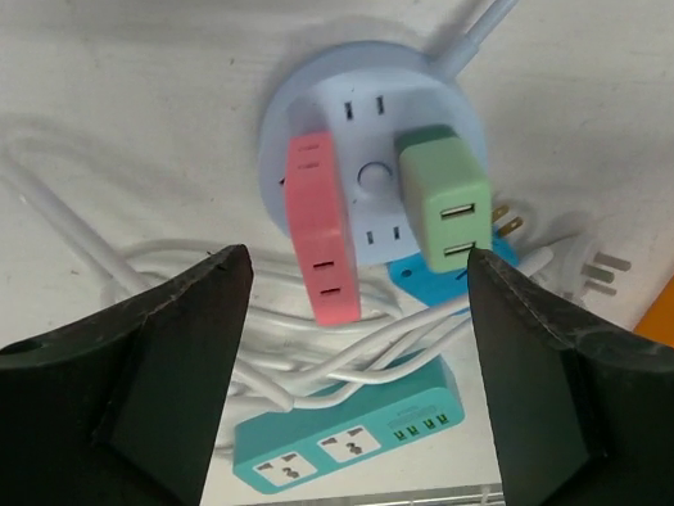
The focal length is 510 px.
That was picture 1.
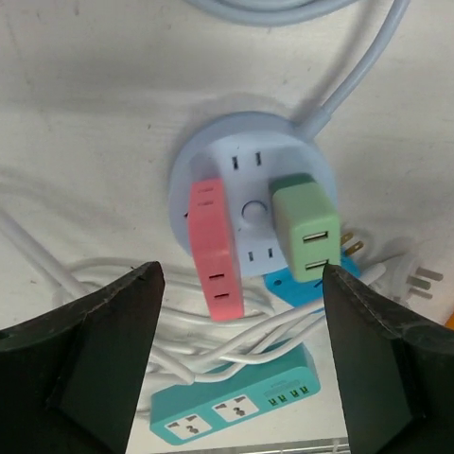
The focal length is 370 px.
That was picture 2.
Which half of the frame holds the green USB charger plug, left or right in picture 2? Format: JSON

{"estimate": "right"}

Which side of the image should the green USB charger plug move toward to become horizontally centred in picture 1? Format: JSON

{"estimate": "left"}

